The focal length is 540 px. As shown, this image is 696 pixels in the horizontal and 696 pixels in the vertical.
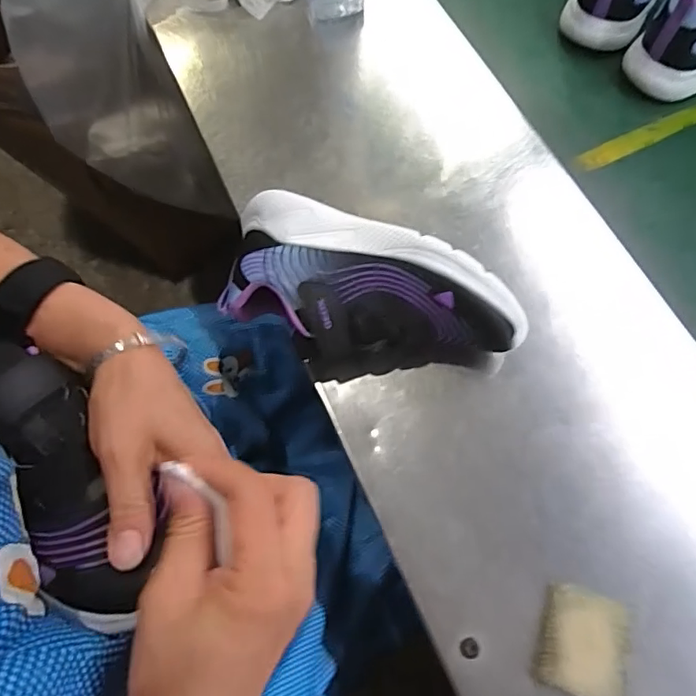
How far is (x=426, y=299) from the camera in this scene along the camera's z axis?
0.35 m

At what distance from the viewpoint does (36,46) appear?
66.1 cm

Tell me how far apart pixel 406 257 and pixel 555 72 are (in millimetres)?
332

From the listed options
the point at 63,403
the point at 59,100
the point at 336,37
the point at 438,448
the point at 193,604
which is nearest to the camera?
the point at 193,604

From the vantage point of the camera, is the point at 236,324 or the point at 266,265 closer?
the point at 266,265

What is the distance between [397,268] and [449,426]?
12.5 cm

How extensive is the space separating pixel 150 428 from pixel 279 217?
175mm

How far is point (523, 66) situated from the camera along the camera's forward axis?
0.53 m

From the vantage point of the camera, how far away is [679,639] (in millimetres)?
347

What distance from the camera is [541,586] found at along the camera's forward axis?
36.3 centimetres

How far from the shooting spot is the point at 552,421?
392 mm

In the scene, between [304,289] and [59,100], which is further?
[59,100]

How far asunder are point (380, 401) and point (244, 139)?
0.28 m

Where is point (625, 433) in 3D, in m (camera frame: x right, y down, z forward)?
(0.195, 0.059, 0.389)

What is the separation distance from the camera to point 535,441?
1.275 ft

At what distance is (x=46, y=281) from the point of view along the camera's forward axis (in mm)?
292

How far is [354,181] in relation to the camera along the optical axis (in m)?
0.47

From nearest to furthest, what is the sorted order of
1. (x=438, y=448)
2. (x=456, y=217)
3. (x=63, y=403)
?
1. (x=63, y=403)
2. (x=438, y=448)
3. (x=456, y=217)

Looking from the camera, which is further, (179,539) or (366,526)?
(366,526)

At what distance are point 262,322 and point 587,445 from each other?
318mm

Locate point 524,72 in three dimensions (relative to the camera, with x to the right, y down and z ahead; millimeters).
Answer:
(178, -281, 531)

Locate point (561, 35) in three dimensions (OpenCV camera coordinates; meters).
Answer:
(0.217, -0.320, 0.532)

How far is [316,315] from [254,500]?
154 millimetres
